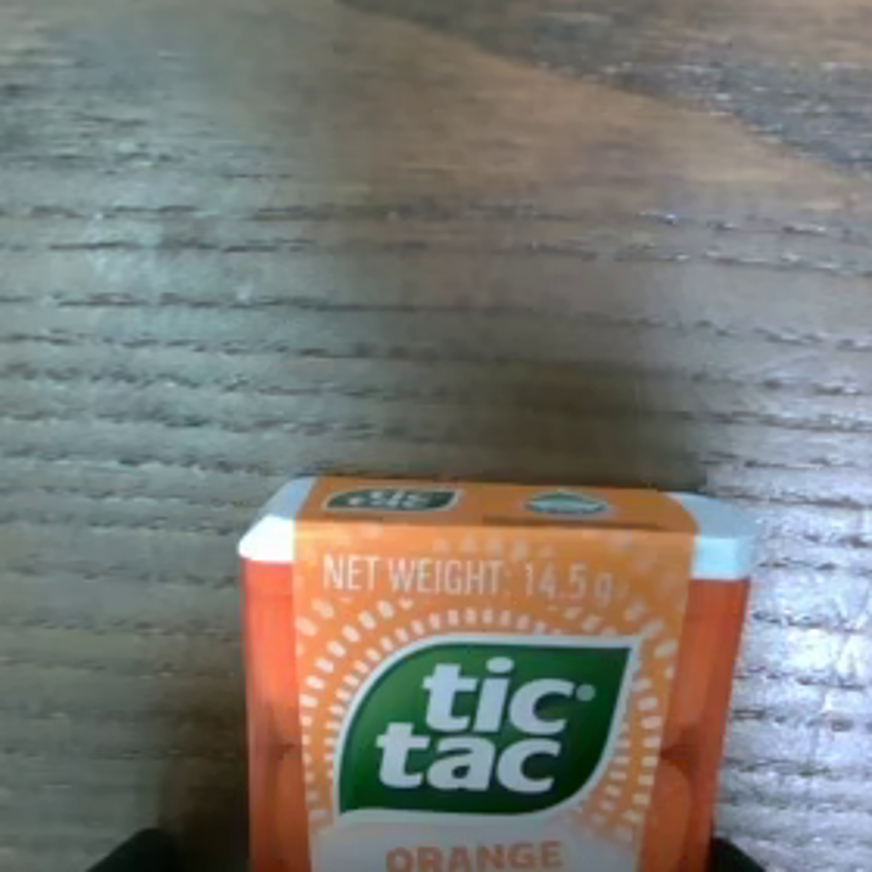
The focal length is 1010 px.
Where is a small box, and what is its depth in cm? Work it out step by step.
Location: (499, 621)
Edge pixels: (250, 780), (714, 780)
Size in pixels = 714 - 250 = 464 px
Actual size ≈ 3.6 cm
Distance from the camera = focal length × actual size / size in pixels = 1010 × 3.6 / 464 = 7.8 cm
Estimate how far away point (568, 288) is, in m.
0.08
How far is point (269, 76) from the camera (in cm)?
8.1
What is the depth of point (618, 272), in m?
0.08
